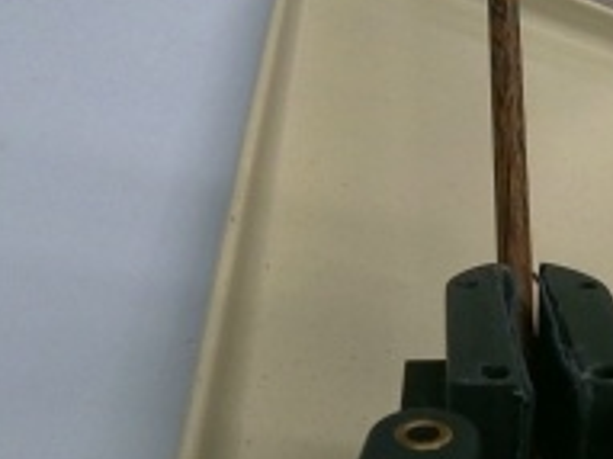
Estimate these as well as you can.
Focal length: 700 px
Could you tell me how far apart the spot at <146, 274> and the spot at <393, 123> really are? About 8 cm, straight-line.
Determine whether the spot at <56, 40> is located at a distance greater than 7.8 cm from the camera. True or false? True.
Which one is closer to the lens, the spot at <322, 319> or the spot at <393, 123>, in this image? Going with the spot at <322, 319>.
From the camera, how far is the spot at <146, 274>? 14 cm.
Estimate the depth separation of the spot at <120, 1> relative to the spot at <396, 373>. Close to 5 cm.
Find the distance between the spot at <184, 213> and the camera. Maybe 15 cm.
If you measured straight from the spot at <56, 40> to the spot at <396, 373> with a ruler, what would you get? Roughly 11 cm.
Not the pixel distance, the real one: how far is the spot at <184, 213> from the spot at <322, 319>? Close to 4 cm.
